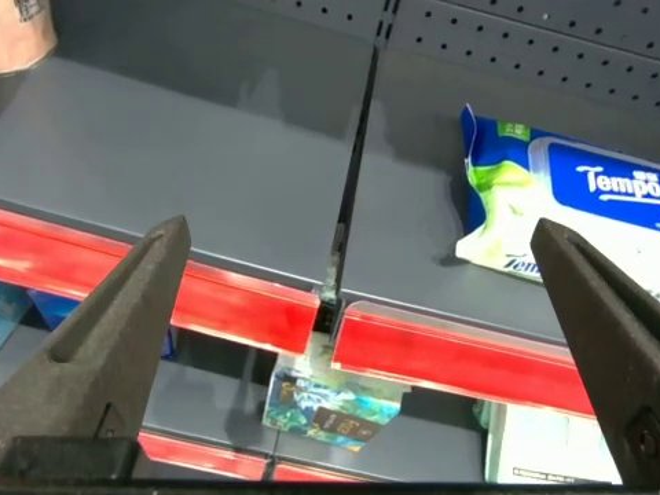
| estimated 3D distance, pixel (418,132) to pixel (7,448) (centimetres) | 34.7 |
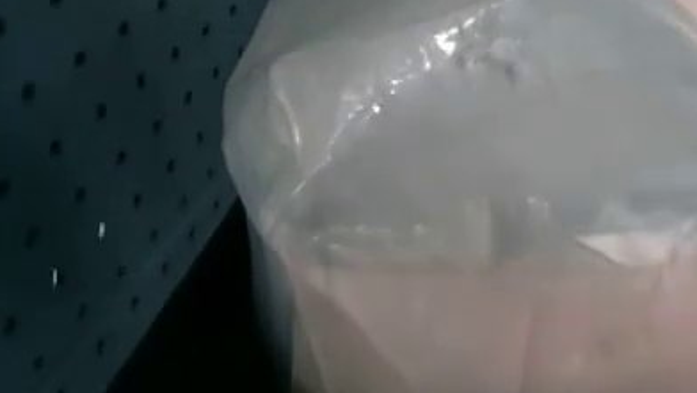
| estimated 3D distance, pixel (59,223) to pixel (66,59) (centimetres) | 6.5 |
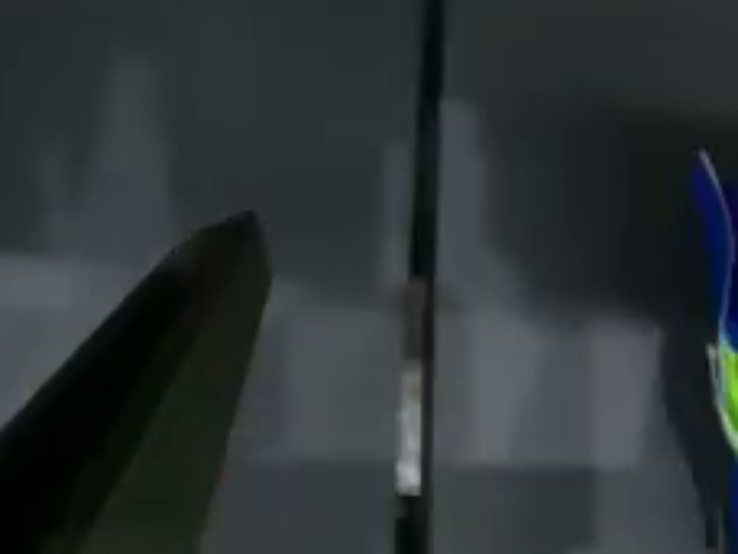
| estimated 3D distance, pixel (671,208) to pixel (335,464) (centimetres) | 12.3 |
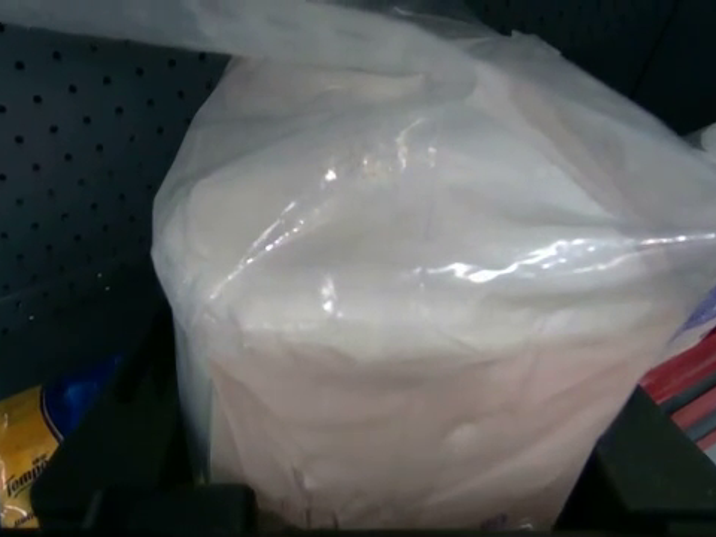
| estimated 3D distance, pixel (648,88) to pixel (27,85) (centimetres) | 62.3 |
